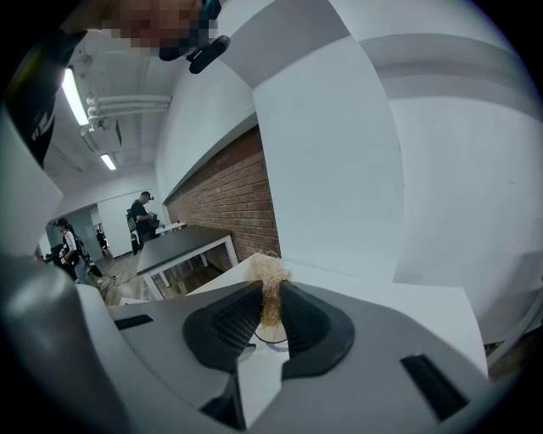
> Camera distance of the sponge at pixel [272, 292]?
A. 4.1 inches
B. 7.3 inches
A. 4.1 inches
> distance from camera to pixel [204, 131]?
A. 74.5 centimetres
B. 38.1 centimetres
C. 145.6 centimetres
A. 74.5 centimetres
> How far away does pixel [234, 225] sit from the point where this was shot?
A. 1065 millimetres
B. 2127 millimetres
A. 1065 millimetres
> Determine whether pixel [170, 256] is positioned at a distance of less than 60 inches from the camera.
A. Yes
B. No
A. Yes
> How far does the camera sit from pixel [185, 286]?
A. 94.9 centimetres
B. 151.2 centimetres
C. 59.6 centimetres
B. 151.2 centimetres
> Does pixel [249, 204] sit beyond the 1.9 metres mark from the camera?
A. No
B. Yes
A. No
